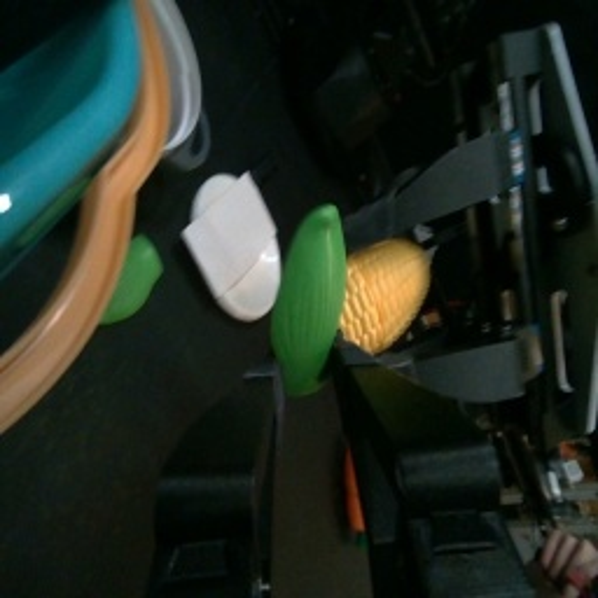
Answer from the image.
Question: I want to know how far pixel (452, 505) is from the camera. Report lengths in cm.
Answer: Maybe 7.1 cm.

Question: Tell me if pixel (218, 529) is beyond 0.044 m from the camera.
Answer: Yes

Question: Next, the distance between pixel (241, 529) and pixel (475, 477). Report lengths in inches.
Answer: It comes to 1.8 in.

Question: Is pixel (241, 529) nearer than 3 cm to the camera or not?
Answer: No

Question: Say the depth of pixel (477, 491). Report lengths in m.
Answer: Pixel (477, 491) sits about 0.071 m away.

